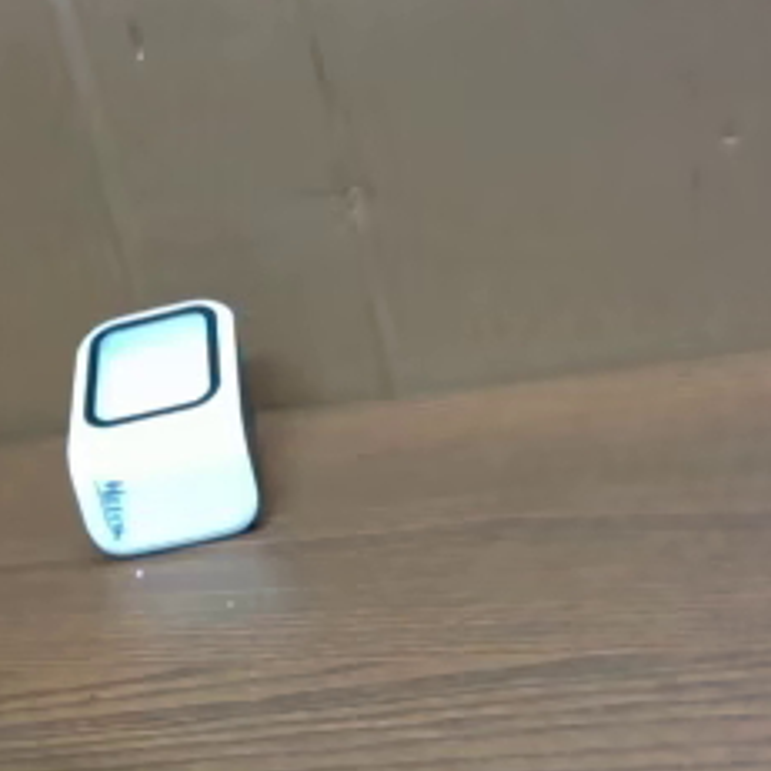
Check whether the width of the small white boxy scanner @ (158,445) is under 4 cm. No
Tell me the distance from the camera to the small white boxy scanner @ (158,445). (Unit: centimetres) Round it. In this image, the depth of the small white boxy scanner @ (158,445) is roughly 53 cm.
